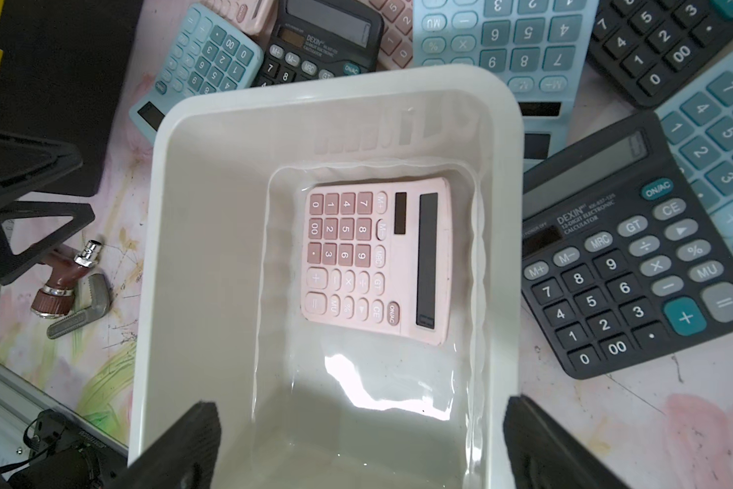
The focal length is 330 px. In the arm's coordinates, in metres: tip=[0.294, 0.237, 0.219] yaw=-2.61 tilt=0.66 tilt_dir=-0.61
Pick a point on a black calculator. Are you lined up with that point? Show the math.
Black calculator: pixel (632, 256)
Spot straight below the gripper: (427, 328)
Gap right in the picture ≈ 0.137 m
Gap up in the picture ≈ 0.051 m
Picture right, in the arm's axes = (cos(yaw), sin(yaw)) = (cos(-2.61), sin(-2.61)) = (-0.862, -0.507)
Picture up, in the arm's axes = (-sin(yaw), cos(yaw)) = (0.507, -0.862)
Move = gap right × picture right + gap up × picture up = 0.137 × (-0.862, -0.507) + 0.051 × (0.507, -0.862) = (-0.092, -0.113) m
New position = tip + move = (0.294, 0.237) + (-0.092, -0.113) = (0.202, 0.124) m
Length of the move = √((-0.092)² + (-0.113)²) = 0.146 m
Lined up (within 0.02 m)? 0.146 ≥ 0.02, so no
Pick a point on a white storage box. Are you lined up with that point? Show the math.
White storage box: pixel (329, 88)
Spot straight below the gripper: (427, 328)
Gap right in the picture ≈ -0.036 m
Gap up in the picture ≈ 0.128 m
Picture right, in the arm's axes = (cos(yaw), sin(yaw)) = (cos(-2.61), sin(-2.61)) = (-0.862, -0.507)
Picture up, in the arm's axes = (-sin(yaw), cos(yaw)) = (0.507, -0.862)
Move = gap right × picture right + gap up × picture up = -0.036 × (-0.862, -0.507) + 0.128 × (0.507, -0.862) = (0.096, -0.092) m
New position = tip + move = (0.294, 0.237) + (0.096, -0.092) = (0.390, 0.145) m
Length of the move = √(0.096² + (-0.092)²) = 0.133 m
Lined up (within 0.02 m)? 0.133 ≥ 0.02, so no
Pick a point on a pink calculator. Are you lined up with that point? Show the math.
Pink calculator: pixel (376, 256)
Spot straight below the gripper: (427, 328)
Gap right in the picture ≈ -0.044 m
Gap up in the picture ≈ 0.052 m
Picture right, in the arm's axes = (cos(yaw), sin(yaw)) = (cos(-2.61), sin(-2.61)) = (-0.862, -0.507)
Picture up, in the arm's axes = (-sin(yaw), cos(yaw)) = (0.507, -0.862)
Move = gap right × picture right + gap up × picture up = -0.044 × (-0.862, -0.507) + 0.052 × (0.507, -0.862) = (0.064, -0.023) m
New position = tip + move = (0.294, 0.237) + (0.064, -0.023) = (0.358, 0.214) m
Length of the move = √(0.064² + (-0.023)²) = 0.068 m
Lined up (within 0.02 m)? 0.068 ≥ 0.02, so no
